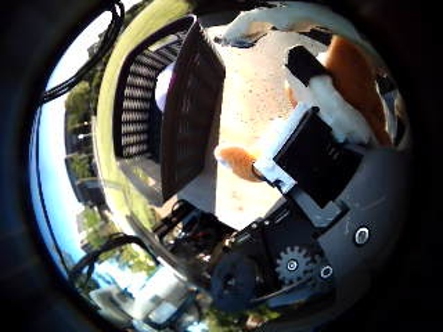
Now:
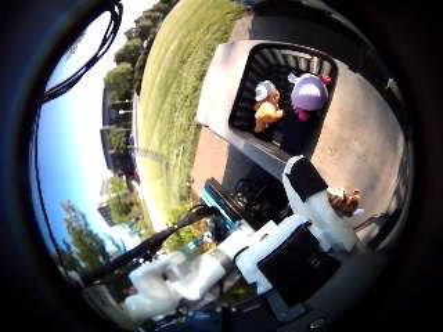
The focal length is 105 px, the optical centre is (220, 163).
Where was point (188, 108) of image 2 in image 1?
hidden
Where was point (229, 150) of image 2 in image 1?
hidden
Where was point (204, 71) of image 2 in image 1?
hidden
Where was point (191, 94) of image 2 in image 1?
hidden
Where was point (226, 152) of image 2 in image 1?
hidden
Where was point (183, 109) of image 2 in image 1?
hidden
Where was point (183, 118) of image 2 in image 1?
hidden
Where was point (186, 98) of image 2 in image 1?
hidden
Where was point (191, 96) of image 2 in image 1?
hidden
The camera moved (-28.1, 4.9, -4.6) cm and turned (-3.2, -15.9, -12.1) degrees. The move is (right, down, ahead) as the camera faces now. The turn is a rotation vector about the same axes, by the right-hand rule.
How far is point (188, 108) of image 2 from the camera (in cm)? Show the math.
Same point in image 1: hidden, so can't triangulate
Depth ≈ 176.1 cm
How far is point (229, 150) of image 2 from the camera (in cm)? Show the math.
Same point in image 1: hidden, so can't triangulate
Depth ≈ 130.1 cm
